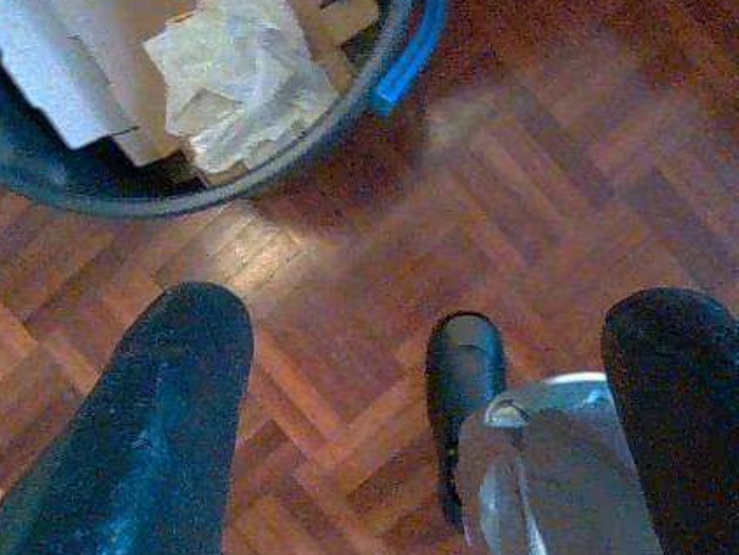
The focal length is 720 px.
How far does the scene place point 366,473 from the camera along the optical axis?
0.654 meters

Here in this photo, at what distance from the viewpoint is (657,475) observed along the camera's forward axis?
89 mm

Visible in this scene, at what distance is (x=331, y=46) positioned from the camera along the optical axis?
46.9 cm

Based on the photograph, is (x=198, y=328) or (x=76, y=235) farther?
(x=76, y=235)

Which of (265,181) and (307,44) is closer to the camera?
(265,181)

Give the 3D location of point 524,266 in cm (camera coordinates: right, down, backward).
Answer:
(14.0, -0.9, -63.9)

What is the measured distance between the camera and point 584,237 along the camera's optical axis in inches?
24.93

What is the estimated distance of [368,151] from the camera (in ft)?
2.116

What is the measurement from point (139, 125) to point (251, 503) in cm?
36.1

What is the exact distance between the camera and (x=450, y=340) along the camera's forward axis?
2.051 feet

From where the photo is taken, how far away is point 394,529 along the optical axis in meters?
0.653

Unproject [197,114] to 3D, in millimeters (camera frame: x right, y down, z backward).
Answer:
(-124, -116, -502)

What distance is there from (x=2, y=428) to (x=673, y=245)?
0.658 m

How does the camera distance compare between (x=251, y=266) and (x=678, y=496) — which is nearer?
(x=678, y=496)

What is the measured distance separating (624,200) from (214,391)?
60.8 centimetres

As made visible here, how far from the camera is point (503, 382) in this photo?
623 mm

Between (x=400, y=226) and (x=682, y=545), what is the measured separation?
22.45 inches

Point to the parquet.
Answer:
[655,91]
